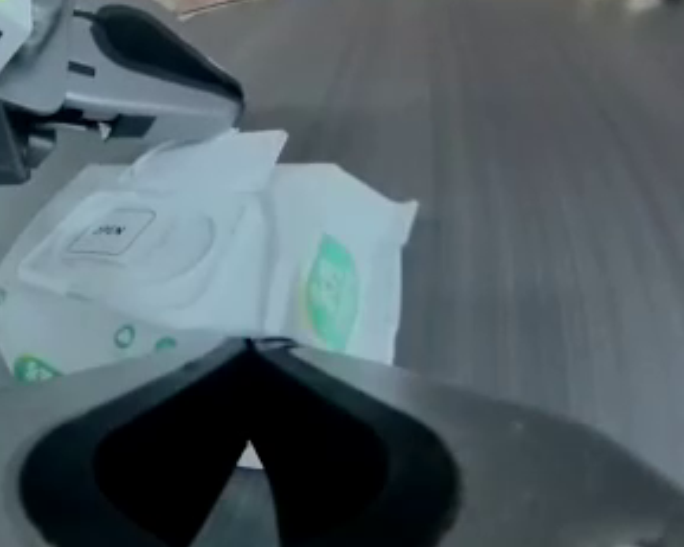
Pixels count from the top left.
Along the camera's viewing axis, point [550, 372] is 13.6 centimetres out.
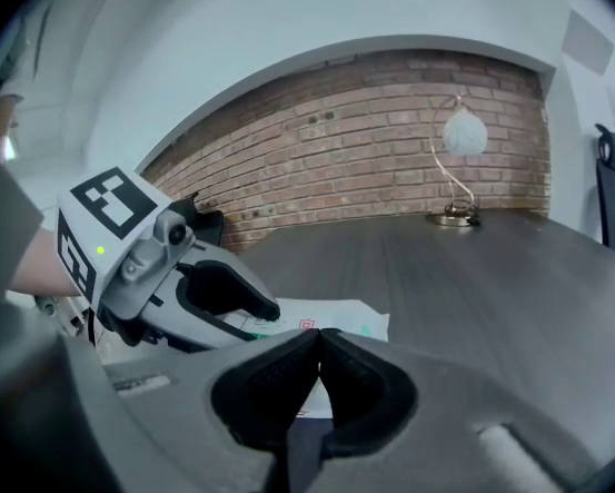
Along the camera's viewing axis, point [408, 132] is 51.6 centimetres out.
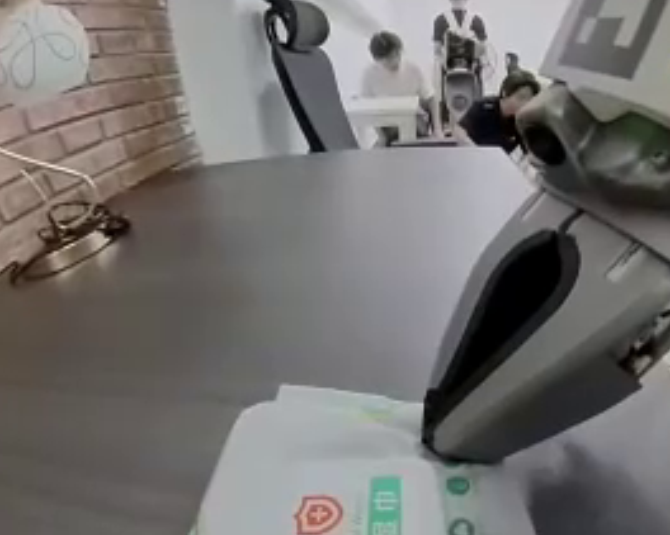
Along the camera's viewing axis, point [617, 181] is 9.4 centimetres out.
